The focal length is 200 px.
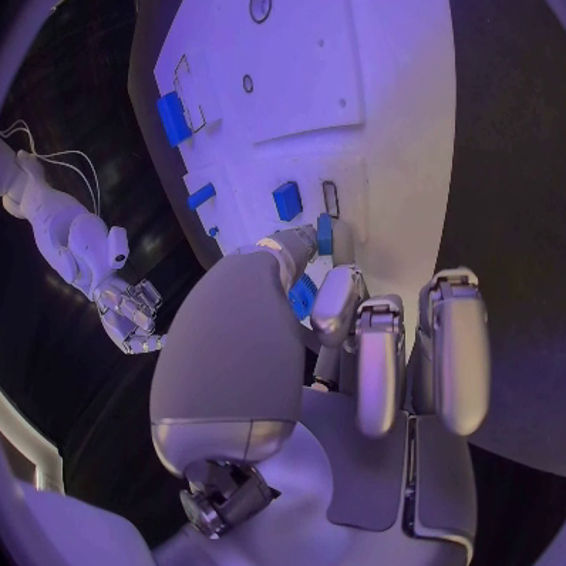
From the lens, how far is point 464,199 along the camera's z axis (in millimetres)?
73

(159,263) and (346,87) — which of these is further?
(159,263)

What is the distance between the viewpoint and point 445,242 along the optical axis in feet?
0.305

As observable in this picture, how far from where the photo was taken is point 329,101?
93 mm

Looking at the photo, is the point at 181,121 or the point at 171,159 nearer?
the point at 181,121

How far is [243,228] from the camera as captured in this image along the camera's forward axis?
0.863 feet

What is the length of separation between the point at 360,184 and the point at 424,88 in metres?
0.063

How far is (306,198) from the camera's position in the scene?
0.154 meters

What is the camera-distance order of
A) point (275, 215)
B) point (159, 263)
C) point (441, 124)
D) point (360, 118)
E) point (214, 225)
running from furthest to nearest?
point (159, 263)
point (214, 225)
point (275, 215)
point (360, 118)
point (441, 124)

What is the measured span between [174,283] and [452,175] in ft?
4.384

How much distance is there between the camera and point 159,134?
0.356 meters

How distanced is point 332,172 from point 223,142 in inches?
5.52

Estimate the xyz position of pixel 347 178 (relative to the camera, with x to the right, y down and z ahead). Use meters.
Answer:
(0.043, -0.057, 0.118)

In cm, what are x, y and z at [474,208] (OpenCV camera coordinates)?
(10.6, -3.4, 7.1)

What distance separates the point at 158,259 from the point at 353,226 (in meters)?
1.254

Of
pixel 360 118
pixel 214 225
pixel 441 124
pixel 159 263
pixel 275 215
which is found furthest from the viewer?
pixel 159 263

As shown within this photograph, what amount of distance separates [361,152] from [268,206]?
11.7 cm

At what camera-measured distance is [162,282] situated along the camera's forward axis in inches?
44.58

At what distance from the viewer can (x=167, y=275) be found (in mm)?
1146

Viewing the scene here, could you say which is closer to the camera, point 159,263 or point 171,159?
point 171,159

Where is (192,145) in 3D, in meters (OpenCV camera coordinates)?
(-0.141, -0.164, 0.250)

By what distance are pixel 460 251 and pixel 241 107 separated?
19.5cm

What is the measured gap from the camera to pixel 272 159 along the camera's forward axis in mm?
158
